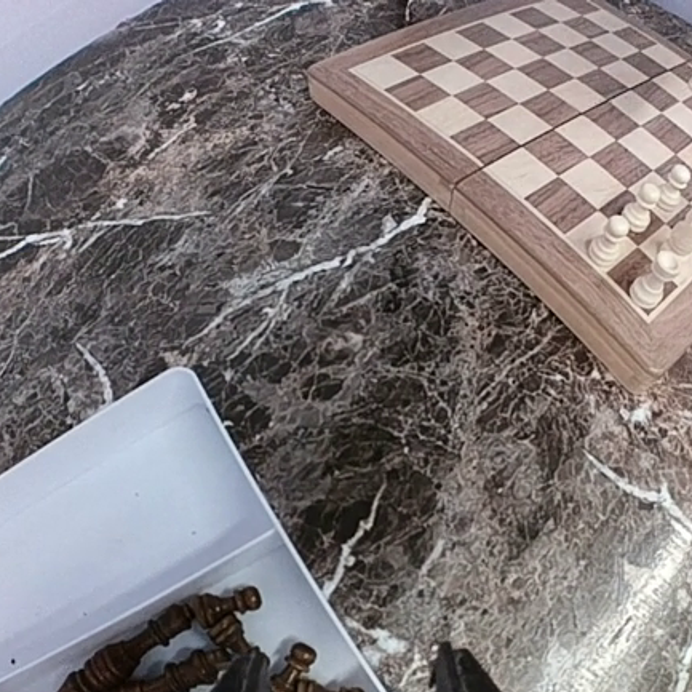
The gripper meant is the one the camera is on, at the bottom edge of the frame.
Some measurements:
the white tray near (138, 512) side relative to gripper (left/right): left
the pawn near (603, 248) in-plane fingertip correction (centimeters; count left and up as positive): (-12.6, 5.0)
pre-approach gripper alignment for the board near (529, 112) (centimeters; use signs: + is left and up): (-11.3, 12.0)
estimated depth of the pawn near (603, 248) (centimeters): 24.4
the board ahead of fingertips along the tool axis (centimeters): 27.7
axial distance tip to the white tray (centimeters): 12.9
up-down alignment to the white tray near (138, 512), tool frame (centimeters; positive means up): -6.2
